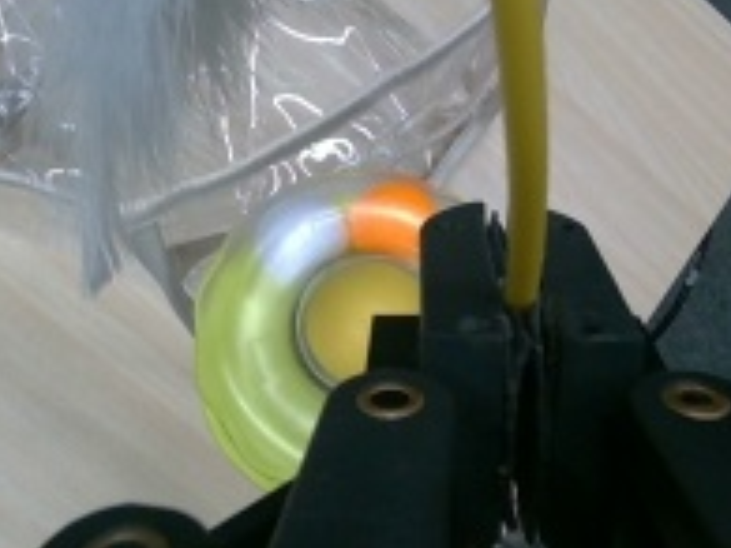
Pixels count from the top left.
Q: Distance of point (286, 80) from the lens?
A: 46.3 centimetres.
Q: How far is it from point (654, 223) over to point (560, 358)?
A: 45.1 centimetres.
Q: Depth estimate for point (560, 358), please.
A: 8.0 centimetres.
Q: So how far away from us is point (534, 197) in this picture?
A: 8.4 centimetres.
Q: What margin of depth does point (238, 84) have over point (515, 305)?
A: 36.3 centimetres.
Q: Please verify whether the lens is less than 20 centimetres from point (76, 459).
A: No.
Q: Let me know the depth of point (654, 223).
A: 49.9 centimetres.
